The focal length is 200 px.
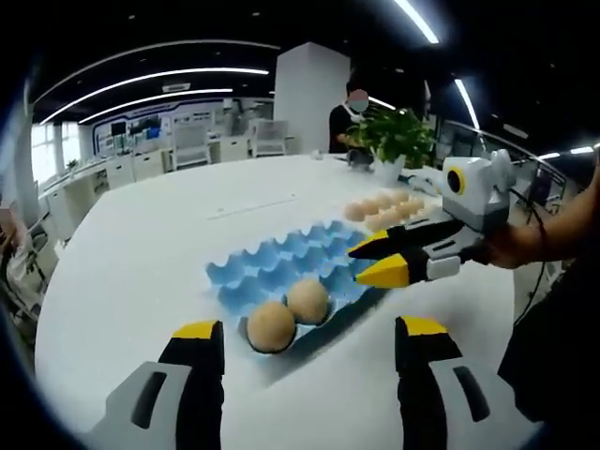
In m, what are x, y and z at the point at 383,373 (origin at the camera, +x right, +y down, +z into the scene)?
(0.076, 0.142, 0.146)

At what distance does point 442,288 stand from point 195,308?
35.2 centimetres

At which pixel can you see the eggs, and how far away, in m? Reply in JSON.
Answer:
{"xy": [289, 314], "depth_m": 0.159}

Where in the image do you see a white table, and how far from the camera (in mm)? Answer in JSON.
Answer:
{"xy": [141, 254], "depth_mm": 264}

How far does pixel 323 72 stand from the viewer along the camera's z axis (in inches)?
102.76

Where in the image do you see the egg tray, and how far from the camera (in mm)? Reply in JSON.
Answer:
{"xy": [282, 267], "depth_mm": 237}

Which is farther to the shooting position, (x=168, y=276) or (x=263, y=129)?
(x=263, y=129)

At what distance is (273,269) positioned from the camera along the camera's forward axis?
0.23 m

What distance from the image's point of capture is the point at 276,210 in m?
0.45

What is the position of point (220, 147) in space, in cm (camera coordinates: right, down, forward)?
(-109.1, -103.5, 222.9)

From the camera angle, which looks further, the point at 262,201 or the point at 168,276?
the point at 262,201

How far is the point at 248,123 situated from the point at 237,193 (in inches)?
119.20

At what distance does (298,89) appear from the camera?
2767 millimetres

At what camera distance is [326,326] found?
0.656 ft

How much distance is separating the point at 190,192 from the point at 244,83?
6602 millimetres

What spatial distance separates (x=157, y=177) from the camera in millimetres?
711

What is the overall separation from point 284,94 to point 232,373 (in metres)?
3.94

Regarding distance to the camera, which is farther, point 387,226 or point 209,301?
point 387,226

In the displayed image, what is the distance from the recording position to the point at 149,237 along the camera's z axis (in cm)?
31.2

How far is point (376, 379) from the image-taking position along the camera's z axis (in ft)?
0.46
